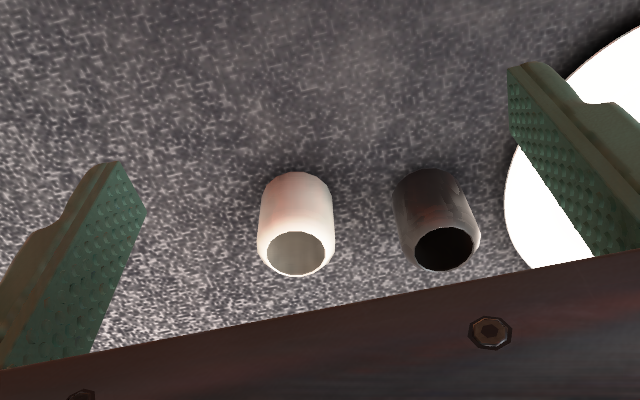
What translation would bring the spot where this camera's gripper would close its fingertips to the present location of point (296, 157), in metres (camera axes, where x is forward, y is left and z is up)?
(0.245, 0.016, 0.016)

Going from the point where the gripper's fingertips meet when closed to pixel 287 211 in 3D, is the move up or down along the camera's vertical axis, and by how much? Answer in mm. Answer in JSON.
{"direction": "down", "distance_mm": 24}

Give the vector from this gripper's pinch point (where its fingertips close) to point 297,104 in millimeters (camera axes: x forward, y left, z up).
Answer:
(220, 14, 52)

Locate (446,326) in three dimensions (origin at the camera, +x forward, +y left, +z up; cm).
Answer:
(6.1, -1.5, -1.5)

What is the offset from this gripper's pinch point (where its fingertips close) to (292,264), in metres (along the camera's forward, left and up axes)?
(0.240, 0.018, -0.064)

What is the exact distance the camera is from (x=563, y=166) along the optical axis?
0.112 meters

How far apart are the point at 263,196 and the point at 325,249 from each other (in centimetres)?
7.2

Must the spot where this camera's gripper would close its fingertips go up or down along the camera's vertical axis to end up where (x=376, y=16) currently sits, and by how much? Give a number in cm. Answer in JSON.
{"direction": "up", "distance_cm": 10.3}

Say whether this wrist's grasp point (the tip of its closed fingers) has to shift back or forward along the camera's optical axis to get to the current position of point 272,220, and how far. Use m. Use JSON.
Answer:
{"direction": "forward", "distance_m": 0.204}

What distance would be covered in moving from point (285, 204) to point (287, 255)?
52 millimetres

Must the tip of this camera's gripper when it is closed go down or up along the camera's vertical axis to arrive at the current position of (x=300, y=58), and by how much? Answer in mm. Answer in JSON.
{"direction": "up", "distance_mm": 79}

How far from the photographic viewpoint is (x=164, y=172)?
40.2 cm

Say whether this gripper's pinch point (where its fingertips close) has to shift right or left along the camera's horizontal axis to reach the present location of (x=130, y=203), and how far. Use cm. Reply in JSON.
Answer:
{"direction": "left", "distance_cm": 5.4}

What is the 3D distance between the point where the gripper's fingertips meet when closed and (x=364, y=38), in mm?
217

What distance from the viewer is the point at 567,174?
0.358 ft

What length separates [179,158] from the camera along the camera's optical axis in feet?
1.296

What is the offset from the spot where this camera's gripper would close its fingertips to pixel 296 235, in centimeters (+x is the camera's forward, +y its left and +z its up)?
(26.8, 1.7, -4.4)

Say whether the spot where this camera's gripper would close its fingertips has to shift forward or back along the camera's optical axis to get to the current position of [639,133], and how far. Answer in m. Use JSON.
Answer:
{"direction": "back", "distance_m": 0.050}

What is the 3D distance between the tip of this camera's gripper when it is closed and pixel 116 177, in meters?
0.057
